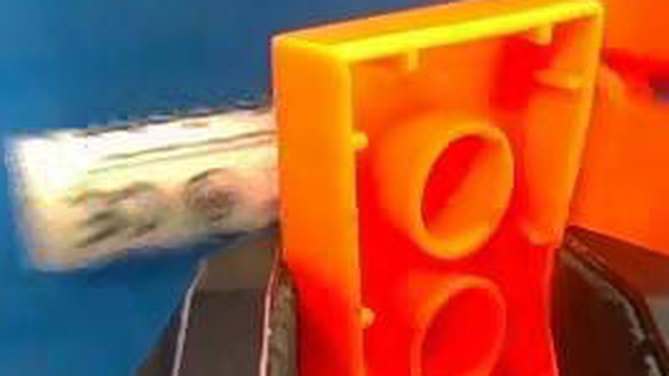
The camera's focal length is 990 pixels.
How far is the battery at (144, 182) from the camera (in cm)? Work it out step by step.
True span ≈ 1.6 cm
Edges: (138, 125), (153, 252)
Span in pixels = √((153 − 138)² + (252 − 125)²) = 128 px
Depth = focal length × true span ÷ span in pixels = 990 × 1.6 ÷ 128 = 12.4 cm
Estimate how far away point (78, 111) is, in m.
0.128
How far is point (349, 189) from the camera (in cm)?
8.2
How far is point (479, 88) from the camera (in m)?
0.091
